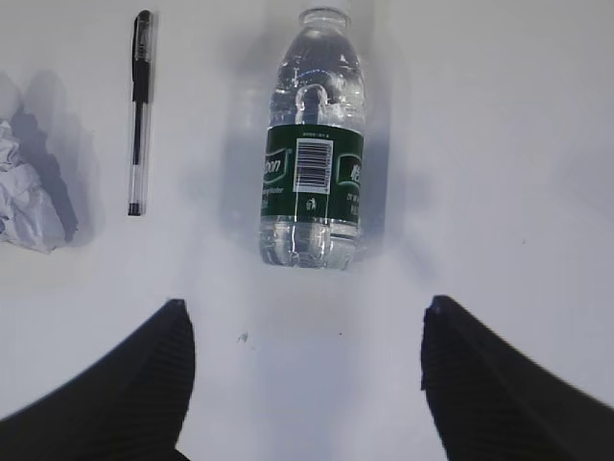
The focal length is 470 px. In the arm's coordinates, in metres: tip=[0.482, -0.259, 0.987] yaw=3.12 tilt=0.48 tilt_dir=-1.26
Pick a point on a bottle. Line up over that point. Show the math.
Bottle: at (310, 213)
Spot straight below the gripper: (343, 262)
Error right in the picture ≈ -0.018 m
Error up in the picture ≈ 0.028 m
Picture right, in the arm's axes = (cos(yaw), sin(yaw)) = (cos(3.12), sin(3.12)) = (-1.000, 0.022)
Picture up, in the arm's axes = (-sin(yaw), cos(yaw)) = (-0.022, -1.000)
Move = error right × picture right + error up × picture up = -0.018 × (-1.000, 0.022) + 0.028 × (-0.022, -1.000) = (0.017, -0.028) m
New position = tip + move = (0.482, -0.259) + (0.017, -0.028) = (0.499, -0.287) m
Distance to move = √(0.017² + (-0.028)²) = 0.033 m
Lined up before the move (within 0.02 m)? 0.033 ≥ 0.02, so no
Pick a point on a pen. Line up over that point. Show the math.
Pen: at (141, 38)
Spot straight below the gripper: (343, 262)
Error right in the picture ≈ -0.149 m
Error up in the picture ≈ 0.158 m
Picture right, in the arm's axes = (cos(yaw), sin(yaw)) = (cos(3.12), sin(3.12)) = (-1.000, 0.022)
Picture up, in the arm's axes = (-sin(yaw), cos(yaw)) = (-0.022, -1.000)
Move = error right × picture right + error up × picture up = -0.149 × (-1.000, 0.022) + 0.158 × (-0.022, -1.000) = (0.146, -0.161) m
New position = tip + move = (0.482, -0.259) + (0.146, -0.161) = (0.628, -0.420) m
Distance to move = √(0.146² + (-0.161)²) = 0.217 m
Lined up before the move (within 0.02 m)? 0.217 ≥ 0.02, so no
